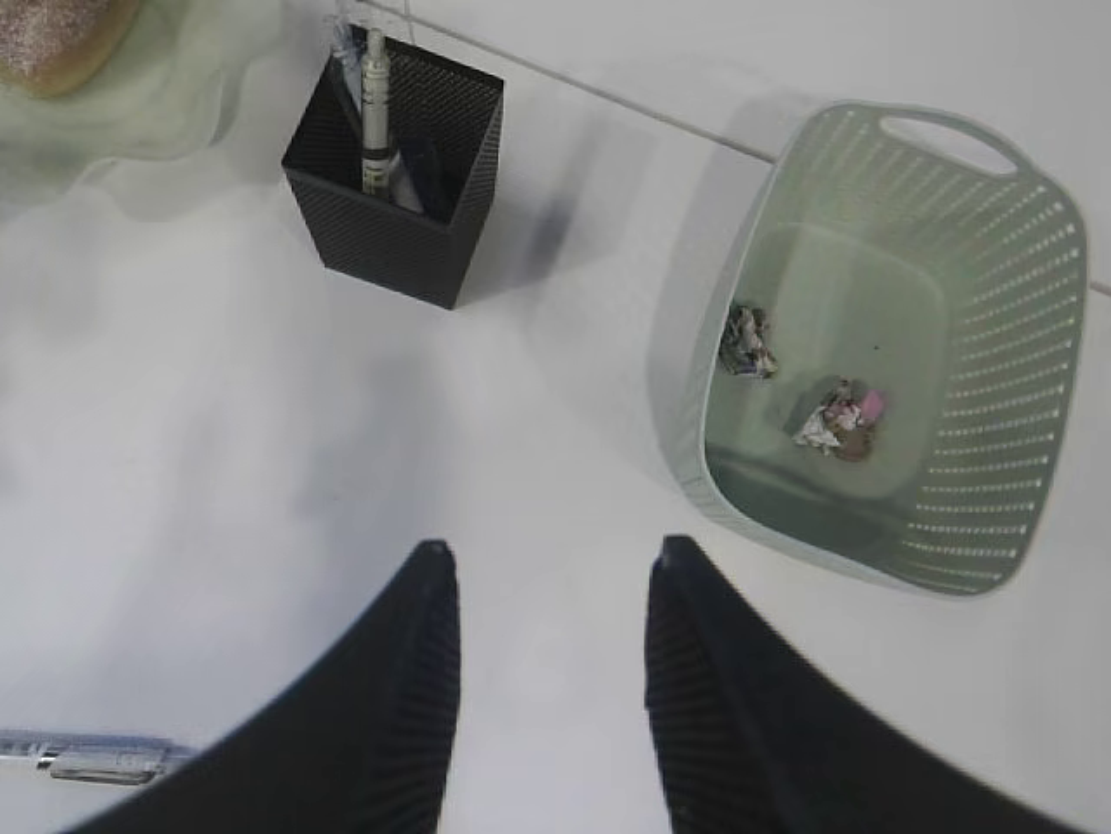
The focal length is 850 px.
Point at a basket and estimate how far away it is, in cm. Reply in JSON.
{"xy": [920, 273], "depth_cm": 47.5}
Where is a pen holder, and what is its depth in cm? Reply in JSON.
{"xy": [445, 103], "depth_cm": 38.7}
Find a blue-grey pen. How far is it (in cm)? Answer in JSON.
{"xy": [106, 760], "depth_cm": 37.5}
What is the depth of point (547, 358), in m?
0.447
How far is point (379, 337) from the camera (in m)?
0.440
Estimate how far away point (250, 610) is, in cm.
40.3
